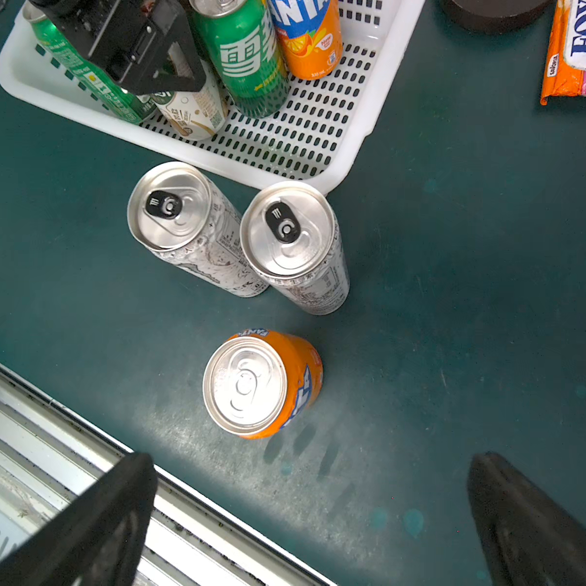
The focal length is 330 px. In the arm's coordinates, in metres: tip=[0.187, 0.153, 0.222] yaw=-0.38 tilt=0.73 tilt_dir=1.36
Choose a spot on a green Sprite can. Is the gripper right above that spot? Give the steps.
Green Sprite can: at (232, 23)
Going straight down, the gripper lands at: (340, 410)
Offset right in the picture ≈ -0.077 m
Offset up in the picture ≈ 0.284 m
Picture right, in the arm's axes = (cos(yaw), sin(yaw)) = (cos(-0.38), sin(-0.38)) = (0.929, -0.371)
Picture up, in the arm's axes = (-sin(yaw), cos(yaw)) = (0.371, 0.929)
Move = offset right * picture right + offset up * picture up = -0.077 * (0.929, -0.371) + 0.284 * (0.371, 0.929) = (0.034, 0.292) m
New position = tip + move = (0.187, 0.153) + (0.034, 0.292) = (0.221, 0.445) m
Distance to move = sqrt(0.034^2 + 0.292^2) = 0.294 m
Lined up (within 0.02 m)? 0.294 >= 0.02, so no
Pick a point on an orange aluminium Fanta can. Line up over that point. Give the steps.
Orange aluminium Fanta can: at (264, 367)
Going straight down, the gripper lands at: (340, 410)
Offset right in the picture ≈ -0.041 m
Offset up in the picture ≈ 0.032 m
Picture right, in the arm's axes = (cos(yaw), sin(yaw)) = (cos(-0.38), sin(-0.38)) = (0.929, -0.371)
Picture up, in the arm's axes = (-sin(yaw), cos(yaw)) = (0.371, 0.929)
Move = offset right * picture right + offset up * picture up = -0.041 * (0.929, -0.371) + 0.032 * (0.371, 0.929) = (-0.026, 0.045) m
New position = tip + move = (0.187, 0.153) + (-0.026, 0.045) = (0.161, 0.198) m
Distance to move = sqrt((-0.026)^2 + 0.045^2) = 0.052 m
Lined up before moving (within 0.02 m)? 0.052 >= 0.02, so no
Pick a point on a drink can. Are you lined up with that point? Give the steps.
Drink can: at (183, 218)
Going straight down, the gripper lands at: (340, 410)
Offset right in the picture ≈ -0.085 m
Offset up in the picture ≈ 0.111 m
Picture right, in the arm's axes = (cos(yaw), sin(yaw)) = (cos(-0.38), sin(-0.38)) = (0.929, -0.371)
Picture up, in the arm's axes = (-sin(yaw), cos(yaw)) = (0.371, 0.929)
Move = offset right * picture right + offset up * picture up = -0.085 * (0.929, -0.371) + 0.111 * (0.371, 0.929) = (-0.038, 0.135) m
New position = tip + move = (0.187, 0.153) + (-0.038, 0.135) = (0.149, 0.288) m
Distance to move = sqrt((-0.038)^2 + 0.135^2) = 0.140 m
Lined up (within 0.02 m)? 0.140 >= 0.02, so no
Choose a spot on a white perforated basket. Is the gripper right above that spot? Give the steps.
White perforated basket: at (303, 145)
Going straight down, the gripper lands at: (340, 410)
Offset right in the picture ≈ -0.036 m
Offset up in the picture ≈ 0.257 m
Picture right, in the arm's axes = (cos(yaw), sin(yaw)) = (cos(-0.38), sin(-0.38)) = (0.929, -0.371)
Picture up, in the arm's axes = (-sin(yaw), cos(yaw)) = (0.371, 0.929)
Move = offset right * picture right + offset up * picture up = -0.036 * (0.929, -0.371) + 0.257 * (0.371, 0.929) = (0.062, 0.252) m
New position = tip + move = (0.187, 0.153) + (0.062, 0.252) = (0.249, 0.405) m
Distance to move = sqrt(0.062^2 + 0.252^2) = 0.260 m
Lined up (within 0.02 m)? 0.260 >= 0.02, so no
